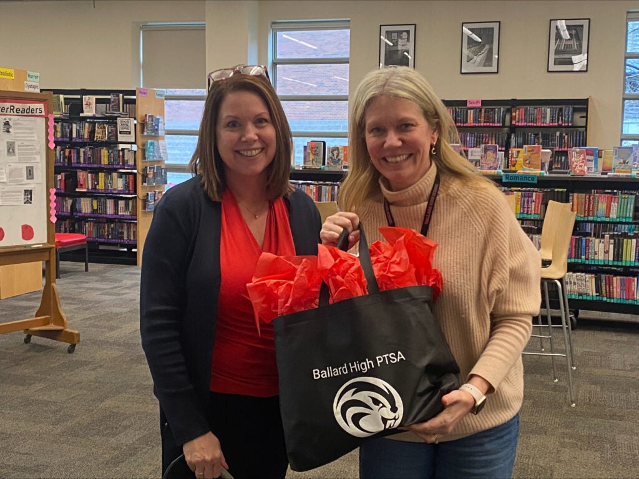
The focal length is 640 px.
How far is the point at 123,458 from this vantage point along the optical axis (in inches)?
118

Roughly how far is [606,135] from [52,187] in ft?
23.8

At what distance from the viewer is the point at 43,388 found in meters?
3.91

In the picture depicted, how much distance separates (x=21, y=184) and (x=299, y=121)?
6.28 meters

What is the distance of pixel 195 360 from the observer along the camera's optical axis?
1423mm

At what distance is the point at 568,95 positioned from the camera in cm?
886

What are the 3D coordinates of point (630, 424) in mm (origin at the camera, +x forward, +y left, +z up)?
(3496, -1694, -1008)

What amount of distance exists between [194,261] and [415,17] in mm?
8805

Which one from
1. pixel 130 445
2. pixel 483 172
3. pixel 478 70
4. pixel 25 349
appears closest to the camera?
pixel 130 445

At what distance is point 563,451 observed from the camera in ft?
10.3

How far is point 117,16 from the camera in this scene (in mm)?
10297

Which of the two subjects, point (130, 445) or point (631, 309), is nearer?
point (130, 445)

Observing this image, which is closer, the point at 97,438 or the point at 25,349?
the point at 97,438

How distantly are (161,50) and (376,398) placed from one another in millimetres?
10218

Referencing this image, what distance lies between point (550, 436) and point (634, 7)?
7358 mm

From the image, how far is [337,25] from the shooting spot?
390 inches

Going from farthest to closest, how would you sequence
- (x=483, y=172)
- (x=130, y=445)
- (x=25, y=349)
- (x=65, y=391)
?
1. (x=483, y=172)
2. (x=25, y=349)
3. (x=65, y=391)
4. (x=130, y=445)

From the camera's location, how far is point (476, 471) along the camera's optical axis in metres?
1.29

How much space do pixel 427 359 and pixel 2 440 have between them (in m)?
2.83

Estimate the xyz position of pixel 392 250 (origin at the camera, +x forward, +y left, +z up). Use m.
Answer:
(1.18, -0.14, -0.02)

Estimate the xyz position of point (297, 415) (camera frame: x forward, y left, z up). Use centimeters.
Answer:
(110, 4, -30)

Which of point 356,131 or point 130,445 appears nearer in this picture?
point 356,131

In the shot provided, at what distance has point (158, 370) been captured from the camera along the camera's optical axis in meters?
1.39
